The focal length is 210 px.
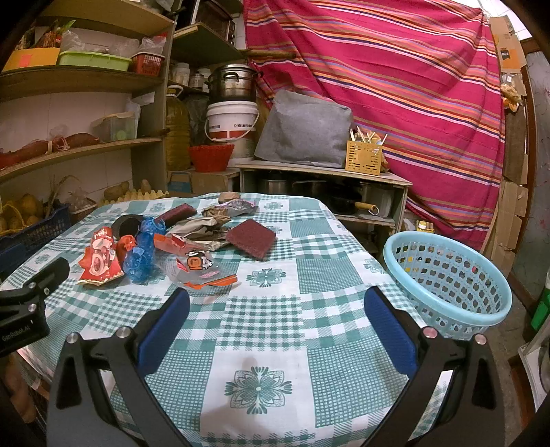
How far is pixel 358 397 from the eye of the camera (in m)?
0.11

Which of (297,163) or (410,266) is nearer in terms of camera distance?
(410,266)

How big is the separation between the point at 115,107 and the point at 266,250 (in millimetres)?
1058

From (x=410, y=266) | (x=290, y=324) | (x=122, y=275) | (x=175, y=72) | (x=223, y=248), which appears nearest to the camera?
(x=290, y=324)

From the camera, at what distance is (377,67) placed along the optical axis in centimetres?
86.9

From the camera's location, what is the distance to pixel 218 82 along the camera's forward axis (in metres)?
0.93

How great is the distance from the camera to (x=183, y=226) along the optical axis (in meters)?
0.32

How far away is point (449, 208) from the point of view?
1016 millimetres

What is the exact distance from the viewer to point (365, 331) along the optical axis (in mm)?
171

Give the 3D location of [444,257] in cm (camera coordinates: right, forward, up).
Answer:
(34.7, 32.9, -6.6)

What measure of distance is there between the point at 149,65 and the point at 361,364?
1.12 m

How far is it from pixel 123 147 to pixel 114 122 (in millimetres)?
212

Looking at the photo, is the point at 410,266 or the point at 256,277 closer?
the point at 256,277

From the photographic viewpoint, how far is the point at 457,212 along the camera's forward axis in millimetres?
1008

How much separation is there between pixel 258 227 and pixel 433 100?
4.346 ft

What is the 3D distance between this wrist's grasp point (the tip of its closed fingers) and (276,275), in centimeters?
13.8

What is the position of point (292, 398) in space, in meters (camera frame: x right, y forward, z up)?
(0.012, 0.114, -0.124)

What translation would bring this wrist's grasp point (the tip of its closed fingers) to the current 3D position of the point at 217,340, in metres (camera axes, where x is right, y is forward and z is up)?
(-0.053, 0.035, -0.066)

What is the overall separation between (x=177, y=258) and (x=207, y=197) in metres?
0.34

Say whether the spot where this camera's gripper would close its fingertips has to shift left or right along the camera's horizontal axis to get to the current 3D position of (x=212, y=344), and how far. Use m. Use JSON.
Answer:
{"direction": "left", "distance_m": 0.057}

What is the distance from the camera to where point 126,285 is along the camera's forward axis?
0.22m

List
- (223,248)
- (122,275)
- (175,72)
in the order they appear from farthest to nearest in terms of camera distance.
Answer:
(175,72), (223,248), (122,275)

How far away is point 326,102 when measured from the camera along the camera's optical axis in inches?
32.68

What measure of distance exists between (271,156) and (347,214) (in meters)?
0.49

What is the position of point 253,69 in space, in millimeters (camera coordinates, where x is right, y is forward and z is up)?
(-127, 947, 877)

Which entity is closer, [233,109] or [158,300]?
[158,300]

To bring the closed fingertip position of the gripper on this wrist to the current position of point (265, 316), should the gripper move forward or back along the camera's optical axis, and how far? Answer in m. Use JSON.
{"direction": "forward", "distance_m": 0.070}
